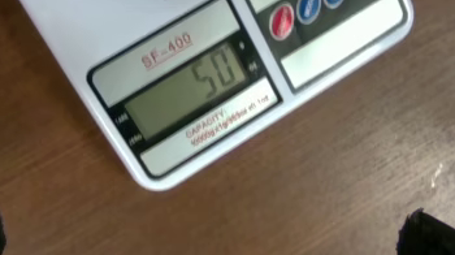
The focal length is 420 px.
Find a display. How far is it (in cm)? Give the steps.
Position in the image: (198, 83)
Edge pixels: (134, 121), (238, 60)
Span in the image = √((238 - 134)² + (121 - 60)²) = 121 px
Physical span ≈ 5.1 cm
Distance from the camera = focal length × physical span / span in the image = 420 × 5.1 / 121 = 17.7 cm
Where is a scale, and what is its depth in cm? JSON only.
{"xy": [200, 40], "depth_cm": 17.7}
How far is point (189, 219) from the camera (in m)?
0.199
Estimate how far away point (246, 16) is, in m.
0.180
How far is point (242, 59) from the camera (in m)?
0.183
